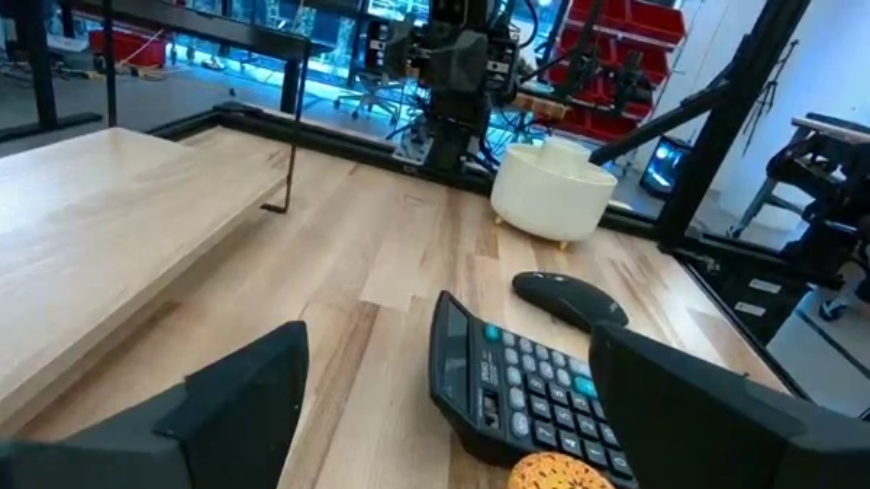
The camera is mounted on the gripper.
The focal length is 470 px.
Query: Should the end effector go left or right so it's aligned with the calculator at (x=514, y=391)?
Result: right
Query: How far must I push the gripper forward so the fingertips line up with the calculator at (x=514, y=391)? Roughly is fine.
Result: approximately 17 cm
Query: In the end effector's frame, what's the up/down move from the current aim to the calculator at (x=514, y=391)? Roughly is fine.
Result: 13 cm down
